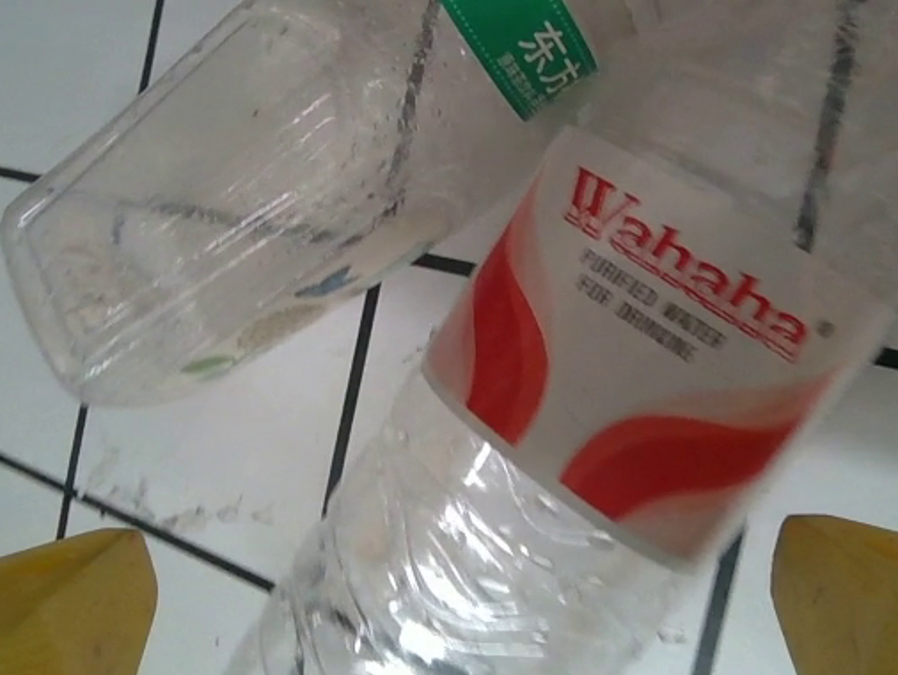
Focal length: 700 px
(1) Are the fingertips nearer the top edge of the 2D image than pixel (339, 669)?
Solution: yes
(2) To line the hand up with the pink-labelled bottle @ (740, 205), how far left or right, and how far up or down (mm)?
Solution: right: 39 mm and up: 41 mm
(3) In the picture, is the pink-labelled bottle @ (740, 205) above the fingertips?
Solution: yes
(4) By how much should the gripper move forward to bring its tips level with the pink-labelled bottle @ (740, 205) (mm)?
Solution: 25 mm
